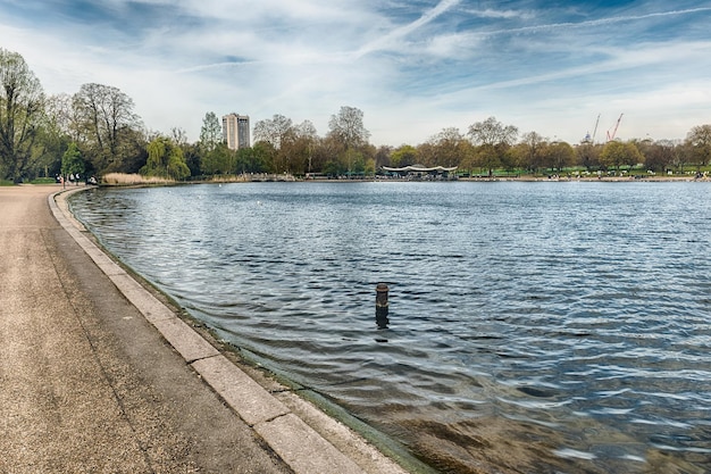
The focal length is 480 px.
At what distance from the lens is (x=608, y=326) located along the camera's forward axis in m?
10.7

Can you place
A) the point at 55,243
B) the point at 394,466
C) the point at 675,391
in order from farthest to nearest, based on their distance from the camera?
the point at 55,243 → the point at 675,391 → the point at 394,466

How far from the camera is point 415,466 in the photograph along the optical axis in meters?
4.81

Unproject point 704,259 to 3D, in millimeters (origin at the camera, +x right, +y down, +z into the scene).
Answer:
(14066, 915, 19391)

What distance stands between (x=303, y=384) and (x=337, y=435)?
2414mm

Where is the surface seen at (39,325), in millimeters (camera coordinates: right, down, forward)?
(-4981, 1395, 7582)

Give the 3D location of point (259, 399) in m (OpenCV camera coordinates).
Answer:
(-1.07, 1.81, 5.36)

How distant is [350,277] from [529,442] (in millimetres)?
10068

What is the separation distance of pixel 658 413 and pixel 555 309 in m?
5.27

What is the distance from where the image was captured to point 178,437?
4.48m

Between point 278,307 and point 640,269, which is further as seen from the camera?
point 640,269

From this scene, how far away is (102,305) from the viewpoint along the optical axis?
29.2ft

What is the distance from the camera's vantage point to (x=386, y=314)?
34.8 ft

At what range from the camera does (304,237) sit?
26.0 meters

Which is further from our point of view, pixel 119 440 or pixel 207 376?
pixel 207 376

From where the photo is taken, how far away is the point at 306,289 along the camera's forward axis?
45.4 feet

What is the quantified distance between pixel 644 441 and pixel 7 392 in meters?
7.53

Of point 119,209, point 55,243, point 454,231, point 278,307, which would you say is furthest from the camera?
point 119,209

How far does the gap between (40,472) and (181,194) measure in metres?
68.5

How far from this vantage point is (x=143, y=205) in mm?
45219

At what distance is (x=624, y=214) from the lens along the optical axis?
138 ft

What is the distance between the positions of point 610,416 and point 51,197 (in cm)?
4438

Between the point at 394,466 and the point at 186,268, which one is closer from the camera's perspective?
the point at 394,466
